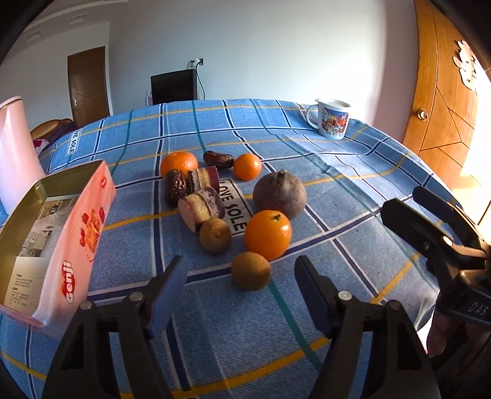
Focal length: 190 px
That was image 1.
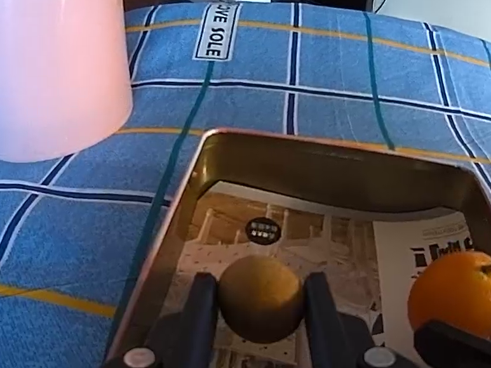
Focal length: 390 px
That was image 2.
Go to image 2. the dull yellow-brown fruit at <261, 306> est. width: 1 inch
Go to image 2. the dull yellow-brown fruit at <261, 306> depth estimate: 4 inches
